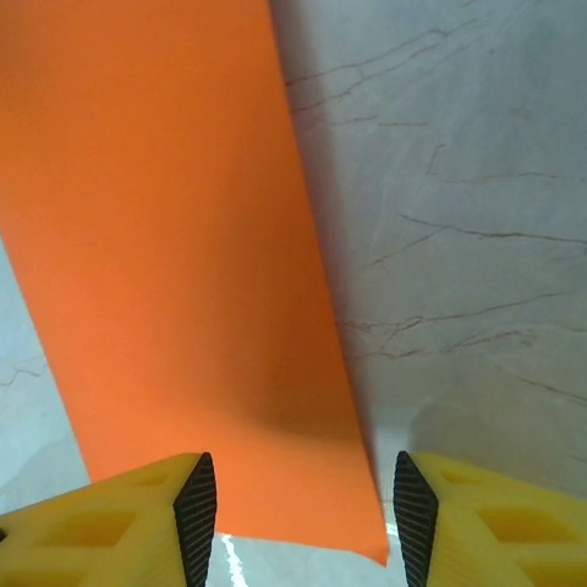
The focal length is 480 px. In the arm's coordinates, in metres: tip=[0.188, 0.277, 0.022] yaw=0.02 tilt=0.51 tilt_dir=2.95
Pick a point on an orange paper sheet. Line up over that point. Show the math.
Orange paper sheet: at (129, 133)
Where the gripper would land: (331, 440)
Offset right in the image ~ -0.047 m
Offset up in the image ~ 0.063 m
Image right, in the arm's axes = (cos(yaw), sin(yaw)) = (cos(0.02), sin(0.02)) = (1.000, 0.020)
Image up, in the arm's axes = (-sin(yaw), cos(yaw)) = (-0.020, 1.000)
Move = offset right * image right + offset up * image up = -0.047 * (1.000, 0.020) + 0.063 * (-0.020, 1.000) = (-0.048, 0.062) m
Target = tip + move = (0.188, 0.277) + (-0.048, 0.062) = (0.140, 0.339) m
Length of the move = sqrt((-0.048)**2 + 0.062**2) = 0.078 m
Lined up already (within 0.02 m)? 0.078 >= 0.02, so no
